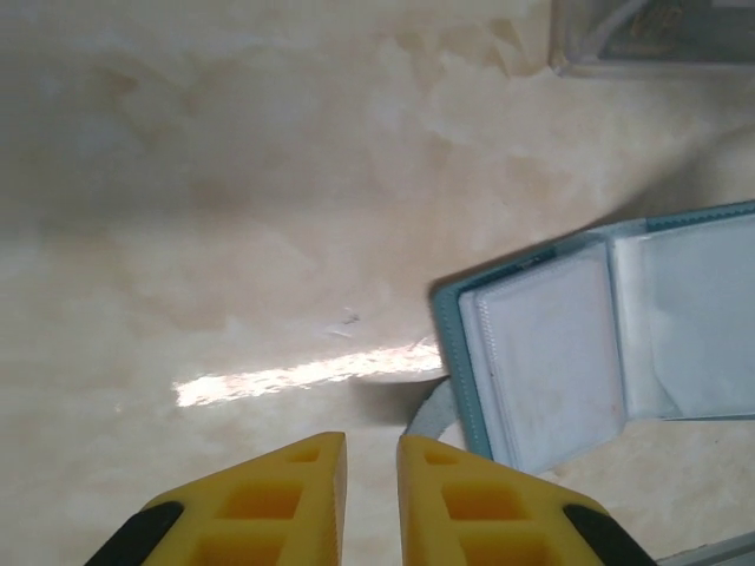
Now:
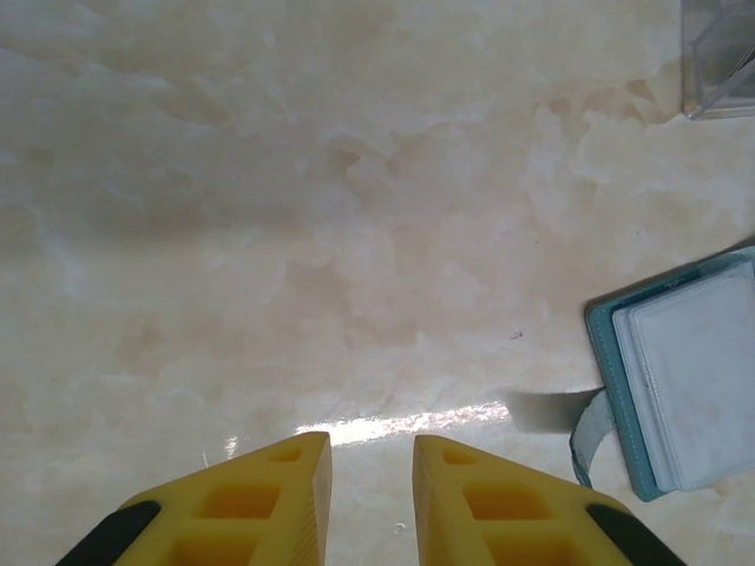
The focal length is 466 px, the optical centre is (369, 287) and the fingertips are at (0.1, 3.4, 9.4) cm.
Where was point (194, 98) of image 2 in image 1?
out of view
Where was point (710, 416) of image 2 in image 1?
[553, 404]
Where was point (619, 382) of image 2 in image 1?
[464, 371]
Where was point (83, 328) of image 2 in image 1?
out of view
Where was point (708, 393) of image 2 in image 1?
[552, 381]
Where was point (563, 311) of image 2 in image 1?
[406, 292]
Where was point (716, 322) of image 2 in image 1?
[566, 307]
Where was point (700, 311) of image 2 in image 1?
[550, 296]
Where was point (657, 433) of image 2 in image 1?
[500, 422]
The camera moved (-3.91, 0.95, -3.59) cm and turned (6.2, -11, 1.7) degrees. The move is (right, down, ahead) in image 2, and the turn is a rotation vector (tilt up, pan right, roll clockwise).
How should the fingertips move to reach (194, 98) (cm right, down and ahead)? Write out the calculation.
In image 1: out of view, so can't triangulate
Depth ≈ 18.5 cm
Right of the camera ≈ -7.1 cm
Down from the camera ≈ -7.6 cm
From the fingertips = (right, down, depth) − fingertips = (-7.1, -7.6, 18.5) − (0.1, 3.4, 9.4) = (-7.2, -11.0, 9.1) cm
Is that point where the fingertips would close? no
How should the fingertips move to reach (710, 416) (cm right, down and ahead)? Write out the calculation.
In image 1: (553, 404)
Lens distortion: small
Corrected for the turn = (553, 404) rotated by (-6.2, 11, -1.7) degrees = (681, 467)
Disparity in y = 467 − 416 = 51 px
Pixels from centre = 467 − 287 = 180 px
Depth = (focal length × move down − pixels from centre × move ahead) / disparity = (466 × 0.95 − 180 × (-3.59)) / 51 = (442.7 − (-646.2)) / 51 = 1088.9 / 51 = 21.4 cm
Right of the camera ≈ 15.9 cm
Down from the camera ≈ 6.1 cm
From the fingertips = (right, down, depth) − fingertips = (15.9, 6.1, 21.4) − (0.1, 3.4, 9.4) = (15.8, 2.7, 12.0) cm
Is that point where the fingertips would close? no
